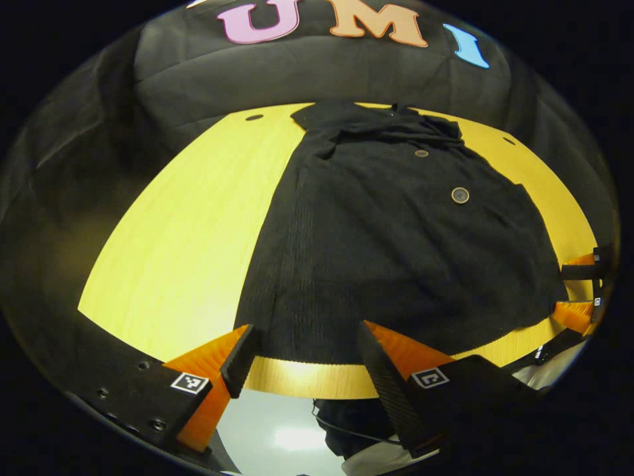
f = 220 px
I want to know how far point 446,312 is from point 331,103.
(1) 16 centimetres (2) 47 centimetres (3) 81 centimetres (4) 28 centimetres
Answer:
2
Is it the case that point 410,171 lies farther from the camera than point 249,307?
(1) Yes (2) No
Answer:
1
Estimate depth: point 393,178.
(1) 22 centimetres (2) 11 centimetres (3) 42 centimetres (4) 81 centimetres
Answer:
1
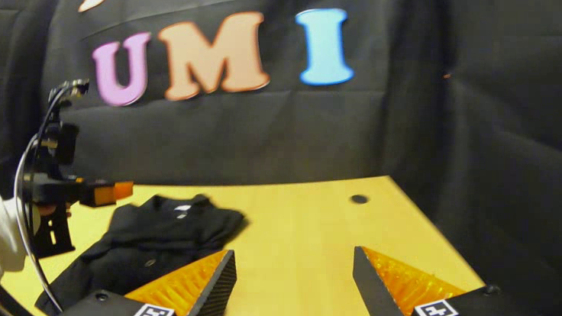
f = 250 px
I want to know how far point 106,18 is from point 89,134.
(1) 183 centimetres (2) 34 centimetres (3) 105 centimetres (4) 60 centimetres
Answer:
4
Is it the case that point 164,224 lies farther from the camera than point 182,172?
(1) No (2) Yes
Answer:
1
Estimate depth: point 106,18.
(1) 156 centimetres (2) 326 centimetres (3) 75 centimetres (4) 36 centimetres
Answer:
3
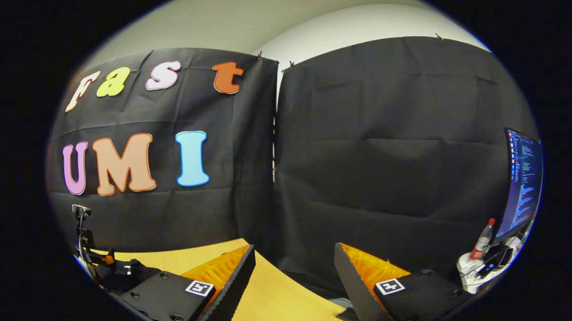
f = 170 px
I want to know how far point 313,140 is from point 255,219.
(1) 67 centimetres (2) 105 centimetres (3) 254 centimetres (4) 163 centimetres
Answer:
1
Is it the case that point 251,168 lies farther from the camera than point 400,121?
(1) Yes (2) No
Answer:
1
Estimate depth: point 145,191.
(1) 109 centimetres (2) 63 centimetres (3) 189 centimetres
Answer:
2
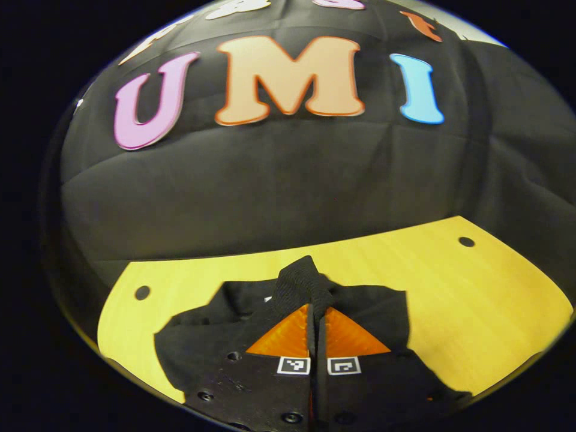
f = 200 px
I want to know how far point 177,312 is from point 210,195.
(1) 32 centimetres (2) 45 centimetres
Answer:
1
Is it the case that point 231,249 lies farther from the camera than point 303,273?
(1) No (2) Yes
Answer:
2
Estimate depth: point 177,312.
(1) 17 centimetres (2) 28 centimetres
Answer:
2
